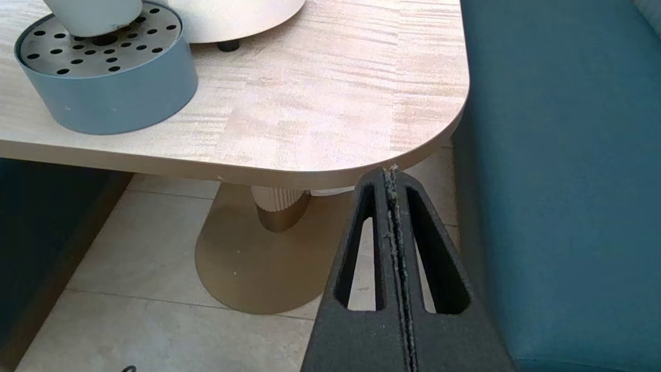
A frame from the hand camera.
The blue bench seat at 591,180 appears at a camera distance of 69.0 cm.
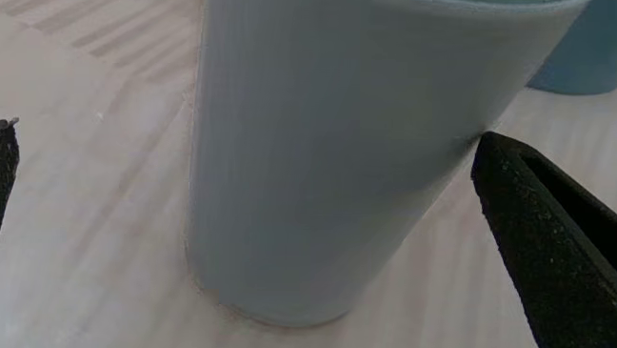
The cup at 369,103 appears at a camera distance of 12.0 cm.
